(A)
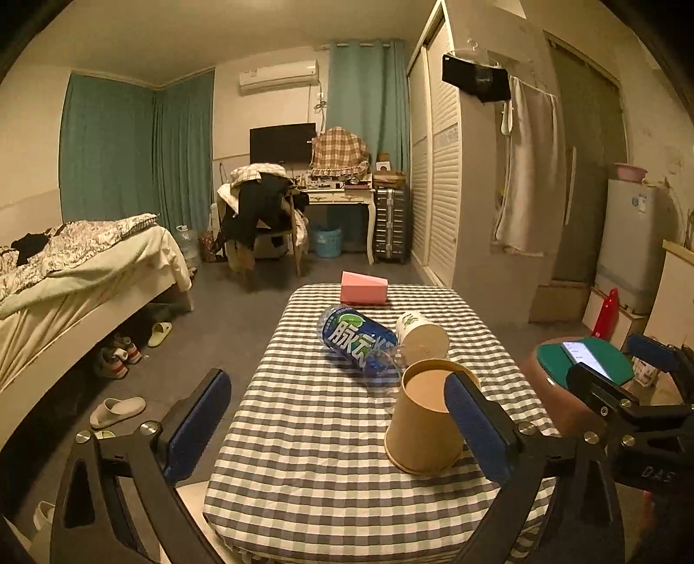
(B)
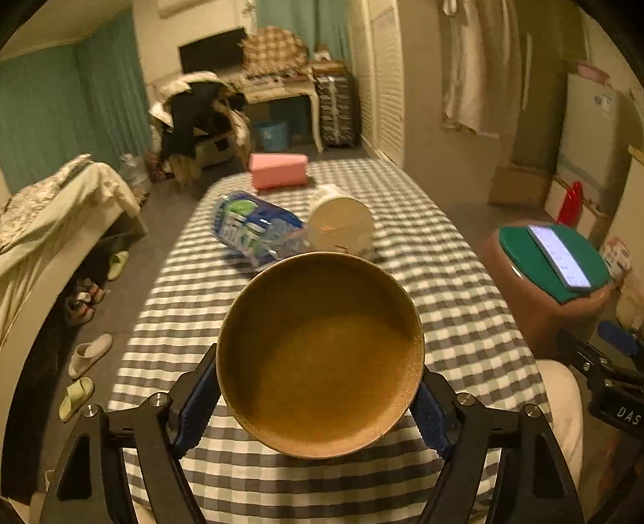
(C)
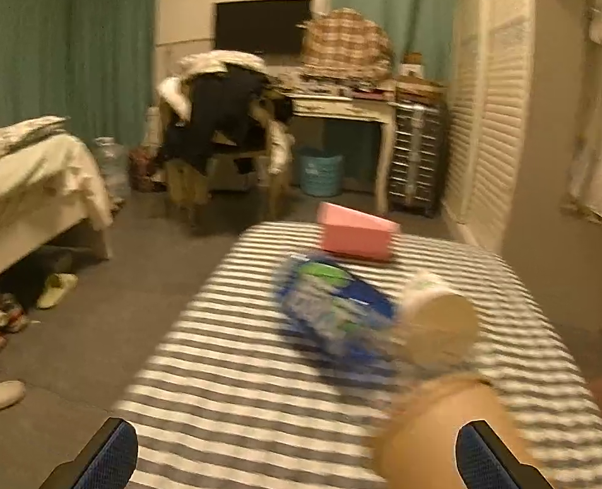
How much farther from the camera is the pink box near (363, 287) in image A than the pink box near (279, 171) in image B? 12 centimeters
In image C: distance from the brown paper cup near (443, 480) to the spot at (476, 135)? approx. 197 centimeters
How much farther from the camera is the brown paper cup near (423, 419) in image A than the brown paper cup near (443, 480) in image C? 5 centimeters
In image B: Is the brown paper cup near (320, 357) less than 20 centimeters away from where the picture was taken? yes
